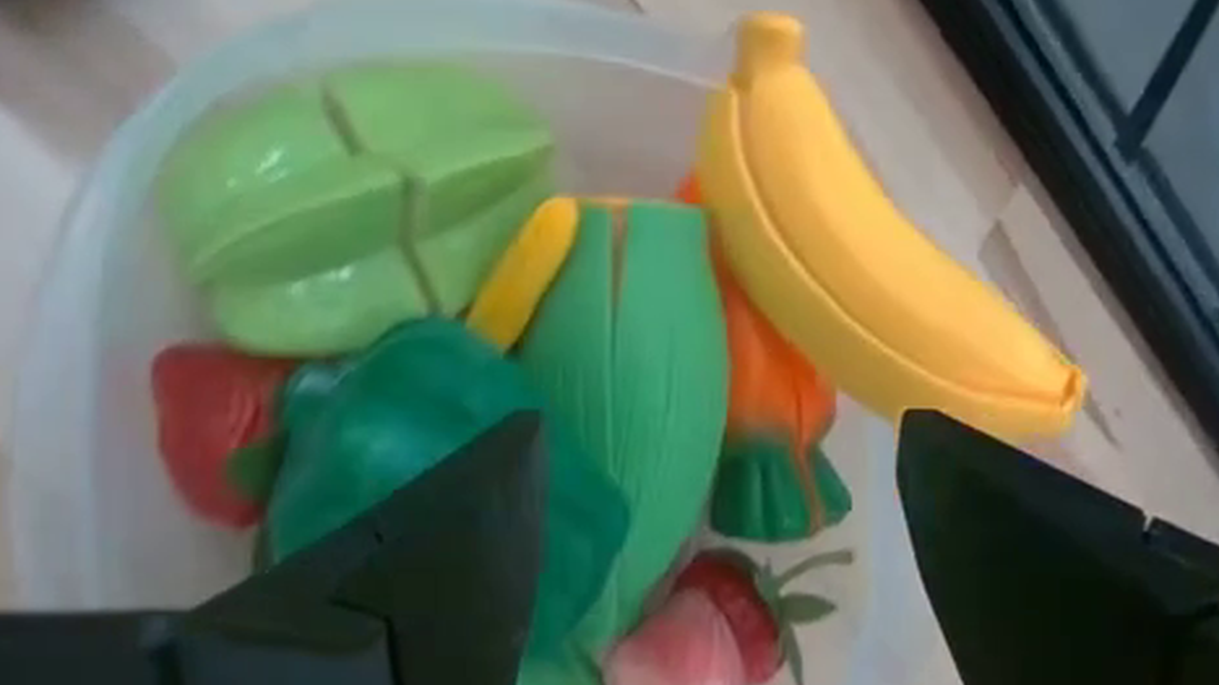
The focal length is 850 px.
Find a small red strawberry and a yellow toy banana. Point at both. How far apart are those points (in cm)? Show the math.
Small red strawberry: pixel (217, 384), depth ≈ 14.3 cm
Yellow toy banana: pixel (907, 329), depth ≈ 15.8 cm
Offset across the image ≈ 12.2 cm
Depth offset = 15.8 − 14.3 = 1.5 cm
Total distance = √(offset across the image² + depth offset²) = √(12.2² + 1.5²) = 12.3 cm
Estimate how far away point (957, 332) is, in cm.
15.7
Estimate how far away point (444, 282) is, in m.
0.15
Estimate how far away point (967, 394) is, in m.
0.16
